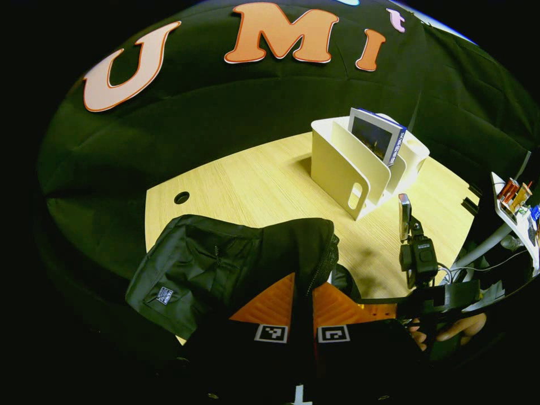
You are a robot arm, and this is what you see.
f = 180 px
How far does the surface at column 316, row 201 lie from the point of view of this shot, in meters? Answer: Roughly 0.485 meters from the viewpoint.
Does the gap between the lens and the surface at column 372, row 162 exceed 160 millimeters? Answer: Yep
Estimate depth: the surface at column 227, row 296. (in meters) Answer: Approximately 0.270 meters.
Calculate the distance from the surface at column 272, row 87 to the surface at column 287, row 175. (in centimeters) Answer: ~34.9 centimeters
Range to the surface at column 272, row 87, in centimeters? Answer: Somewhere near 48.1 centimeters.
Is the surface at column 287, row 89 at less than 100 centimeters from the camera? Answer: Yep
